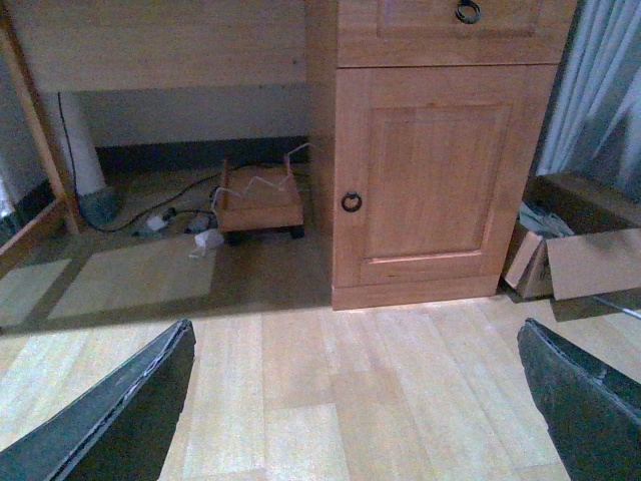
Out of the cardboard box at (570, 251) and the spot at pixel (246, 315), the one further from the camera is the spot at pixel (246, 315).
The Euclidean distance from the cupboard door at (432, 170) to the spot at pixel (151, 320) measures 71.3 cm.
The range from the camera to the spot at pixel (386, 141) is 75.5 cm.
